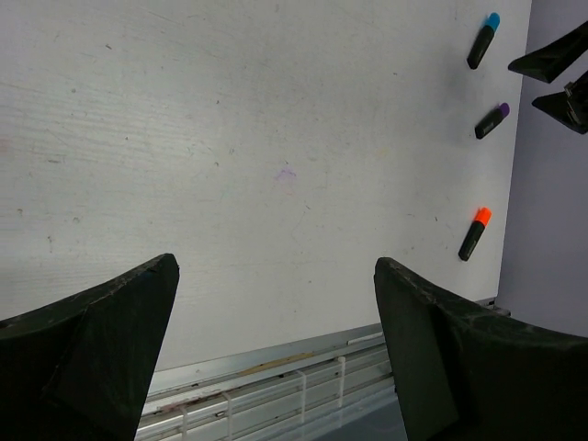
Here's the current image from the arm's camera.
Between the surface at <356, 83> and the surface at <526, 175>, the object deeper in the scene is the surface at <526, 175>.
The surface at <258, 341> sits 38.4 cm from the camera.
Looking at the surface at <197, 215> and the surface at <537, 56>, the camera sits closer to the surface at <197, 215>.
From the viewpoint of this photo, the surface at <147, 108> is 29.0 cm away.
The depth at the surface at <251, 215> is 36.2 cm.
The segment joining the surface at <197, 215> and the surface at <537, 56> has a length of 46.2 cm.
